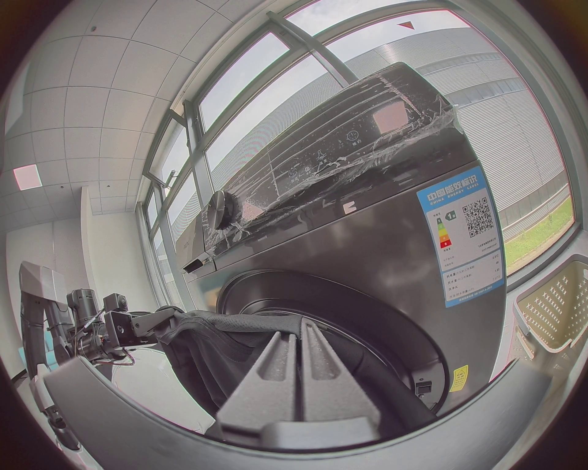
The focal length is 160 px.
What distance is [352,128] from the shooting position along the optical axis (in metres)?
0.12

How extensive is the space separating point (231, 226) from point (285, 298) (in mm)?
125

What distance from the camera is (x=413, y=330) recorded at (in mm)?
123

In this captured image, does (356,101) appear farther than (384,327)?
No

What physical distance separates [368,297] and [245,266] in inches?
6.65

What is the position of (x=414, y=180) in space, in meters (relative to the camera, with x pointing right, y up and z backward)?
(0.098, 0.044, -0.108)

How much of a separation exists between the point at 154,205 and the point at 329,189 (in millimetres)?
3603

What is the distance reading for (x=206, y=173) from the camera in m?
1.45

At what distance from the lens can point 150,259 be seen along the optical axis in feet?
8.94

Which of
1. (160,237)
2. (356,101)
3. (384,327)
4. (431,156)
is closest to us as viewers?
(431,156)

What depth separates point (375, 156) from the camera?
0.372ft

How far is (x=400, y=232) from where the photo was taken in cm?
12.0

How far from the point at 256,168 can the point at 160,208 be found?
3052mm

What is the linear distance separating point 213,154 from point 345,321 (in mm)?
1820

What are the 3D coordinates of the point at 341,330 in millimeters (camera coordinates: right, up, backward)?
(58, -117, -171)

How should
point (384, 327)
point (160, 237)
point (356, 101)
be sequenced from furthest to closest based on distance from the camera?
point (160, 237) > point (384, 327) > point (356, 101)

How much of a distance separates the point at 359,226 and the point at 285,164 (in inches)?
3.99

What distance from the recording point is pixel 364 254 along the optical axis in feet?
0.46

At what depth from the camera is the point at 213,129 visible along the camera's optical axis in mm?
1325

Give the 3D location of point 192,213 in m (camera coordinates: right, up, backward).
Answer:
(-1.207, 0.245, -1.689)

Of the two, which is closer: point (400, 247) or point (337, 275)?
point (400, 247)

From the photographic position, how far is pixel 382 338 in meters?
0.14
